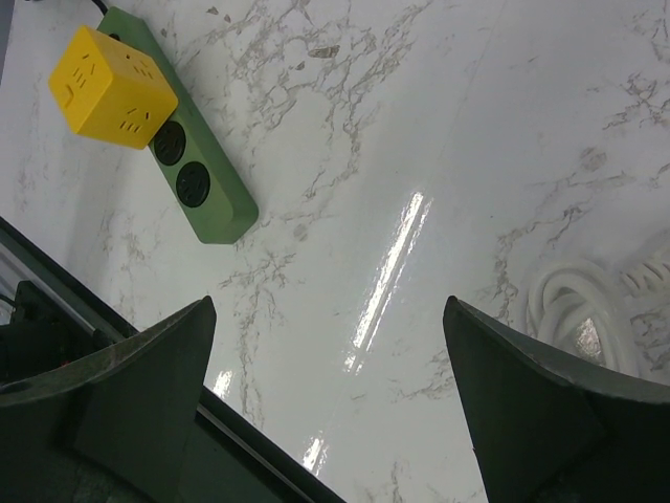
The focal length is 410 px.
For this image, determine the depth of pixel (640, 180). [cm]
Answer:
21.3 centimeters
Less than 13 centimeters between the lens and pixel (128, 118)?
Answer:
No
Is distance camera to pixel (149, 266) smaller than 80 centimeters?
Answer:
Yes
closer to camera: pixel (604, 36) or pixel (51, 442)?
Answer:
Pixel (51, 442)
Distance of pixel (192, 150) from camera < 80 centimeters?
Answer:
Yes
